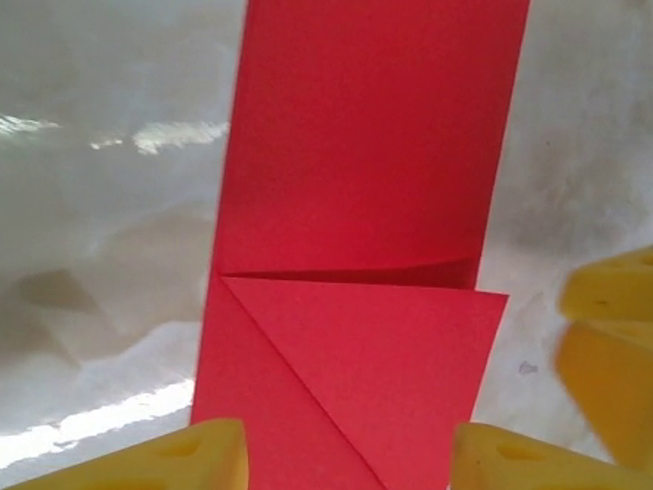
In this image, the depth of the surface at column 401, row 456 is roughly 18.6 cm.
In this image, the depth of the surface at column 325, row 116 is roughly 13.9 cm.
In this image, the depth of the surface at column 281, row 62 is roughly 12.8 cm.
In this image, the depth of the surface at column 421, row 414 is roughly 18.7 cm.
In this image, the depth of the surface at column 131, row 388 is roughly 12.3 cm.
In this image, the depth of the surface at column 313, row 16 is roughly 13.1 cm.
